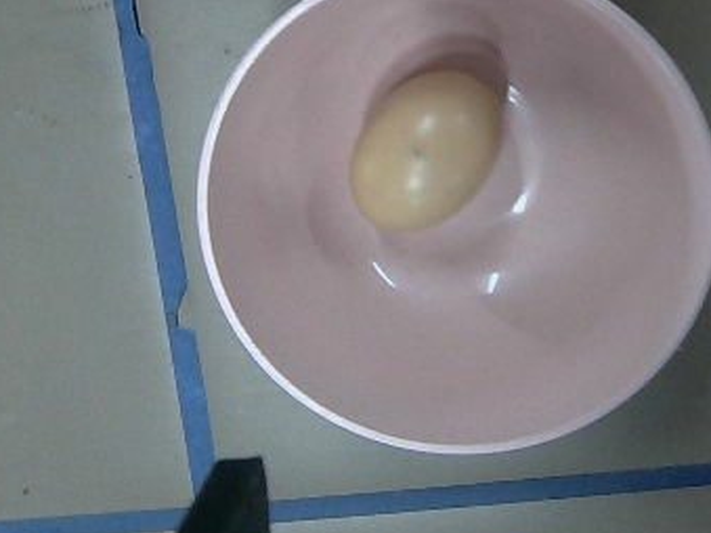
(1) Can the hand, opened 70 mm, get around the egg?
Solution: Yes
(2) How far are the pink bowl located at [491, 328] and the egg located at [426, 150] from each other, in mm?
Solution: 66 mm
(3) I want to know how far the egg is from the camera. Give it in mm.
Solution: 310 mm
